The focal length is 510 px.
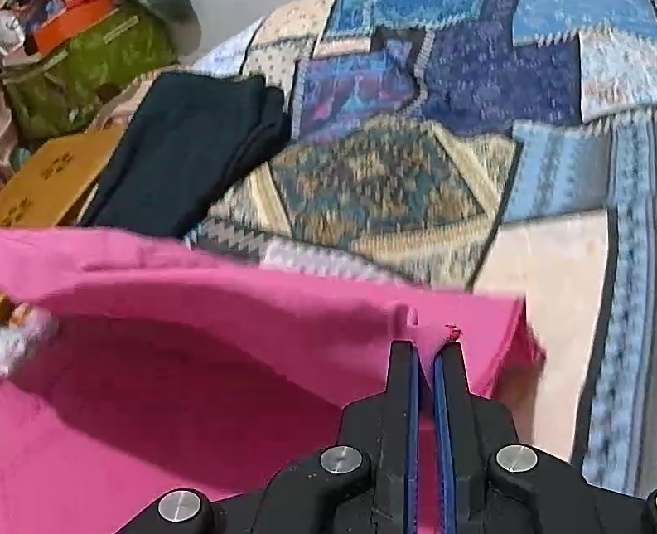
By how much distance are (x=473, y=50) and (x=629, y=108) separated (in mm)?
237

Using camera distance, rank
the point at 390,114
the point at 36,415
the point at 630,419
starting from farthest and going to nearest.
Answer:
the point at 390,114, the point at 36,415, the point at 630,419

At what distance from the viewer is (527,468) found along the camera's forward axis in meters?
0.071

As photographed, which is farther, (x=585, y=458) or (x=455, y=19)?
(x=455, y=19)

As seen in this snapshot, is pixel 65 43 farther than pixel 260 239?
Yes

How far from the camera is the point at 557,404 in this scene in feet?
0.784

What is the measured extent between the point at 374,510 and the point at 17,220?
926 millimetres

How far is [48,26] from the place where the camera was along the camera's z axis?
4.386ft

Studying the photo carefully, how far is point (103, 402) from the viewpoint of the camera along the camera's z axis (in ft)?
0.883

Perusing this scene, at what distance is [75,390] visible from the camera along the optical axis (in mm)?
277

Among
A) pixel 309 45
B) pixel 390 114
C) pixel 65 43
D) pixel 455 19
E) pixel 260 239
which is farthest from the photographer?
pixel 65 43

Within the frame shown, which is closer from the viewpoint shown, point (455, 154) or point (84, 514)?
point (84, 514)

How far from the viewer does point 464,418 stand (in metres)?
0.088

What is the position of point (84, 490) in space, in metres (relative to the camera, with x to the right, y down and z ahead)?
(-0.130, 0.114, 0.225)

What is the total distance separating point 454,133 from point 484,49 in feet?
0.514

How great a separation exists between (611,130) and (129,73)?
1.598 meters

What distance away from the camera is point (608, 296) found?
0.279 m

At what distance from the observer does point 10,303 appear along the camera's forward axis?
0.666 m

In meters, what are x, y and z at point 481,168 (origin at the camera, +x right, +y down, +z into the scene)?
(0.130, -0.084, 0.418)

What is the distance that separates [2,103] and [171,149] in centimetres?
163.5

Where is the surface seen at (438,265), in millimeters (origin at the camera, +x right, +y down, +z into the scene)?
(80, -1, 370)

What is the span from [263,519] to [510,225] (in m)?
0.351

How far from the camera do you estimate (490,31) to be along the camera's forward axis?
1.840 feet
